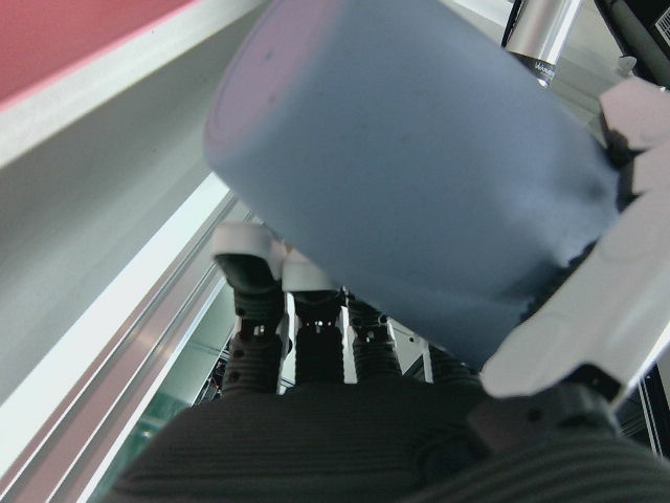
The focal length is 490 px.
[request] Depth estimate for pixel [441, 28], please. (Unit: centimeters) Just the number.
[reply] 9.1
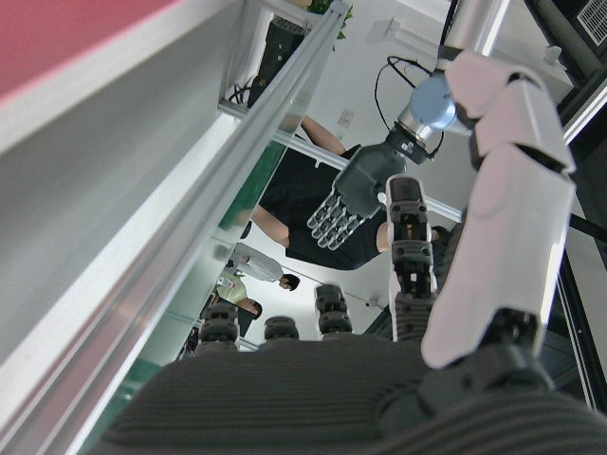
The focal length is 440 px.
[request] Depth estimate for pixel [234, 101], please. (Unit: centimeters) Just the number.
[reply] 125.3
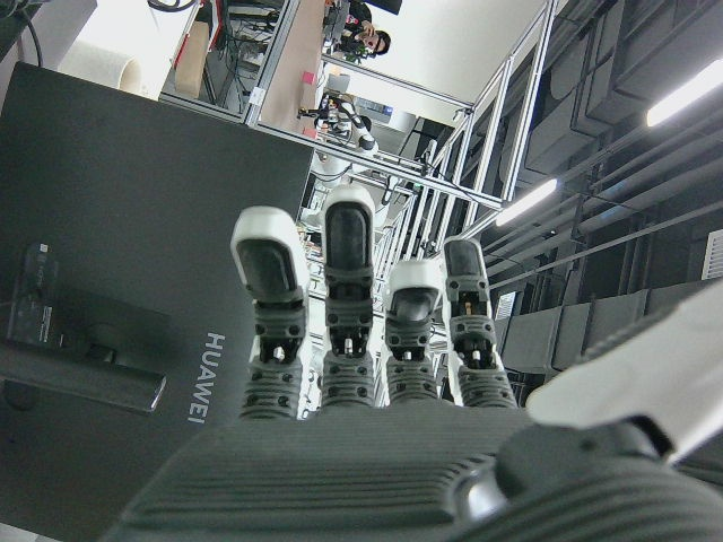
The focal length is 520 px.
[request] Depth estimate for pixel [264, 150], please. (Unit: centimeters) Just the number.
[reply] 52.4
